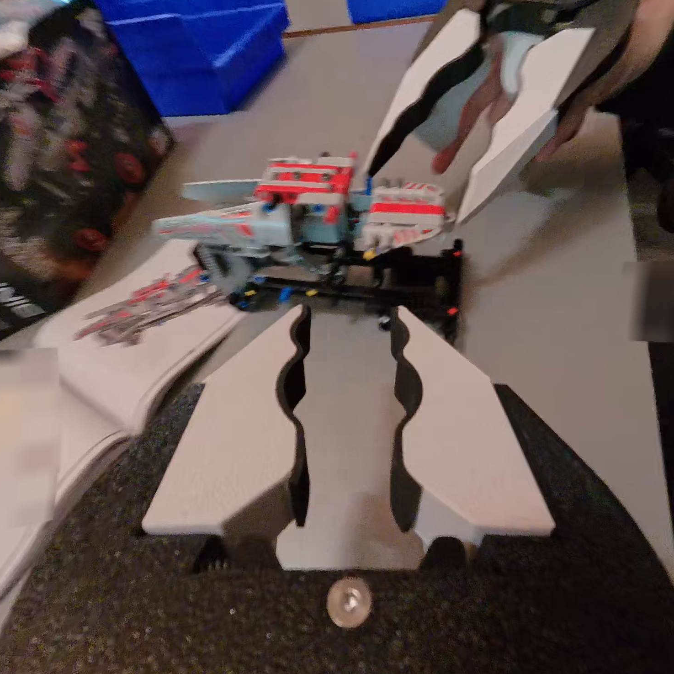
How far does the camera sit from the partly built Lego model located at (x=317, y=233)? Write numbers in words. twenty-one centimetres
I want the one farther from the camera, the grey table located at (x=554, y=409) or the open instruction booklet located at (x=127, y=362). the open instruction booklet
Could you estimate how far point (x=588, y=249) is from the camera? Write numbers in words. twenty-four centimetres
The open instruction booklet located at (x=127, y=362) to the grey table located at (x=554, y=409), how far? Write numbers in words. twenty-seven centimetres
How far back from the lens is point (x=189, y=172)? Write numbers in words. forty-two centimetres
